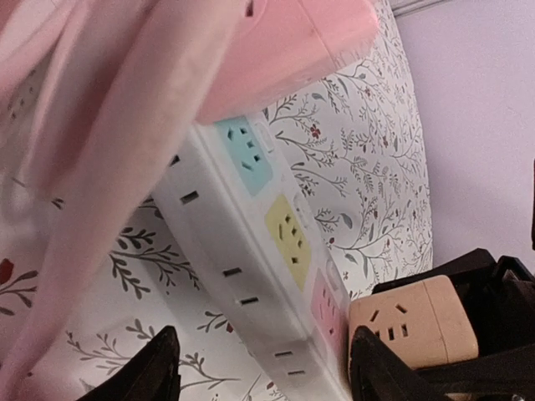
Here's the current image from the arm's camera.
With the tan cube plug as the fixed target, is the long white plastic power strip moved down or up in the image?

down

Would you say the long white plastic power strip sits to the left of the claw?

yes

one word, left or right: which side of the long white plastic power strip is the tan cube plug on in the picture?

right

